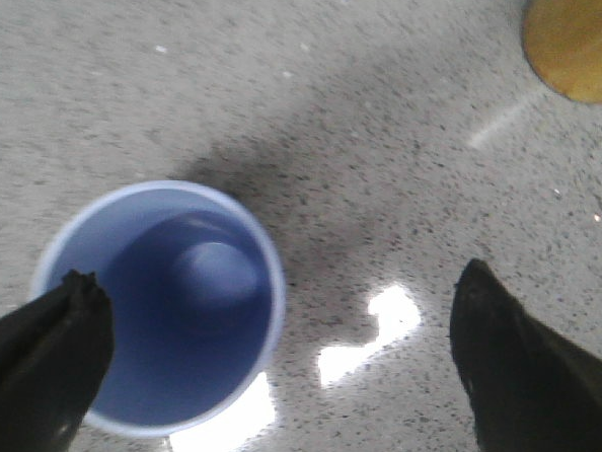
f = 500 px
Compare the depth of the spot at (511, 349) and the spot at (504, 99); which is closer to the camera? Answer: The spot at (511, 349)
Depth reading at the spot at (513, 33)? Answer in cm. Answer: About 27.6 centimeters
Report the depth value at the spot at (580, 387). Answer in cm. Answer: About 7.0 centimeters
I'd like the distance from the camera to the spot at (365, 409). Answer in cm. Answer: About 25.7 centimeters
What distance separates the spot at (481, 102) from the camera? Answer in cm. Answer: About 27.2 centimeters
Tell me the distance from the viewpoint to the spot at (472, 97). Answer in cm. Answer: About 27.3 centimeters
How far apart, point to point, are the spot at (504, 99) and the spot at (580, 387)? Answer in cm. Answer: About 23.4 centimeters
